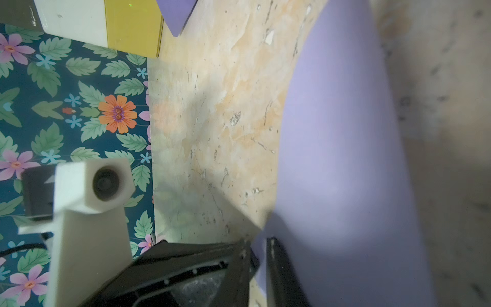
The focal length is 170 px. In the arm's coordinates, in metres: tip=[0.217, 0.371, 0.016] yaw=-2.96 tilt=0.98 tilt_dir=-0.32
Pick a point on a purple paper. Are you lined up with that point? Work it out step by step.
Purple paper: pixel (174, 18)
Where the gripper would land if it went straight down: (260, 244)
Offset right in the picture ≈ -0.142 m
Offset up in the picture ≈ 0.184 m
Picture right, in the arm's axes = (cos(yaw), sin(yaw)) = (cos(-2.96), sin(-2.96)) = (-0.984, -0.181)
Picture up, in the arm's axes = (-sin(yaw), cos(yaw)) = (0.181, -0.984)
Move = offset right × picture right + offset up × picture up = -0.142 × (-0.984, -0.181) + 0.184 × (0.181, -0.984) = (0.173, -0.155) m
Target = tip + move = (0.217, 0.371) + (0.173, -0.155) = (0.390, 0.216) m
Length of the move = √(0.173² + (-0.155)²) = 0.232 m
Lined up (within 0.02 m)? 0.232 ≥ 0.02, so no
